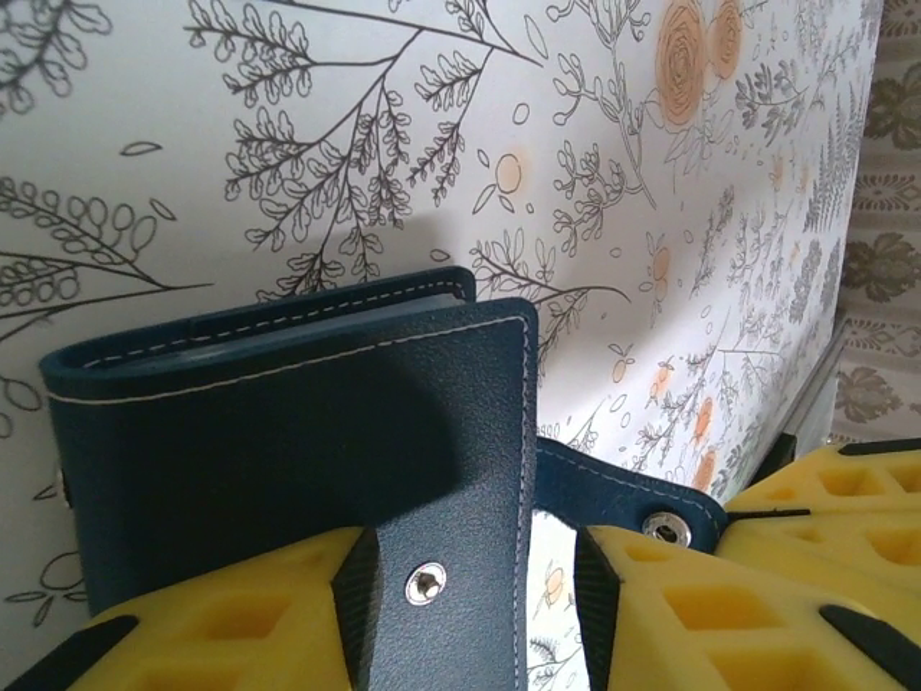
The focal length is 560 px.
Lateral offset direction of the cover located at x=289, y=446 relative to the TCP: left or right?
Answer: Left.
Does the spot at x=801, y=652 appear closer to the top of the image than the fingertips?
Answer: No.
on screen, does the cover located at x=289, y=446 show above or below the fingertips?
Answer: Above.
